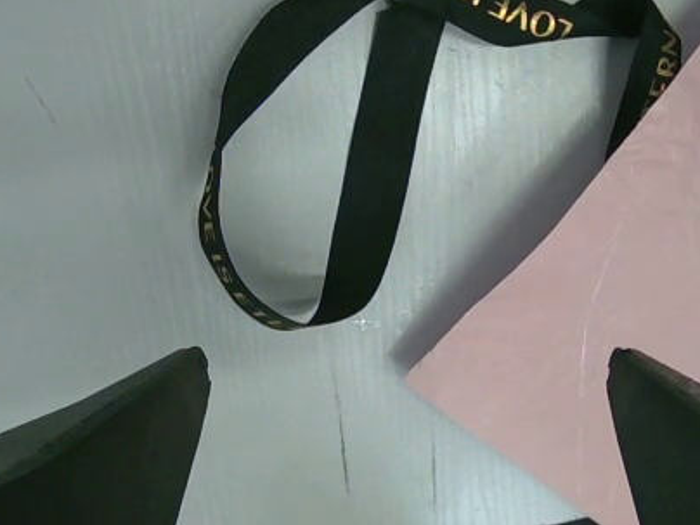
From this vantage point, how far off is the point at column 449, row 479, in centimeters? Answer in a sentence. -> The depth of the point at column 449, row 479 is 30.1 centimeters.
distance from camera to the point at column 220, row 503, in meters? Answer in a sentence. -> The estimated depth of the point at column 220, row 503 from the camera is 0.279 meters.
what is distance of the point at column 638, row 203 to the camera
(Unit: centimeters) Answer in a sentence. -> From where the picture was taken, the point at column 638, row 203 is about 26.6 centimeters away.
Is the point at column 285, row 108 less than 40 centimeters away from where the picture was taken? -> yes
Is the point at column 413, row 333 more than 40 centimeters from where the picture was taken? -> no
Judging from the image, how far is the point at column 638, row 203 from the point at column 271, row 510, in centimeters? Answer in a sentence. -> The distance of the point at column 638, row 203 from the point at column 271, row 510 is about 20.6 centimeters.
